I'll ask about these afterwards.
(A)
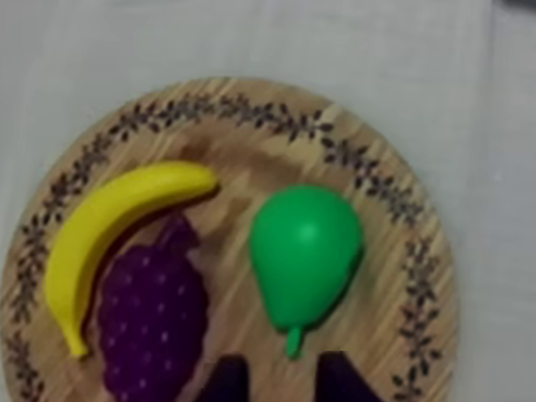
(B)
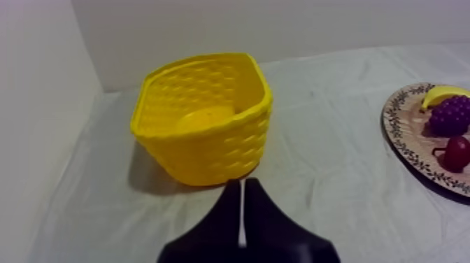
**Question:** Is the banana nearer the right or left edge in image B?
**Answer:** Right.

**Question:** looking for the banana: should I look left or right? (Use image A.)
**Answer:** Left.

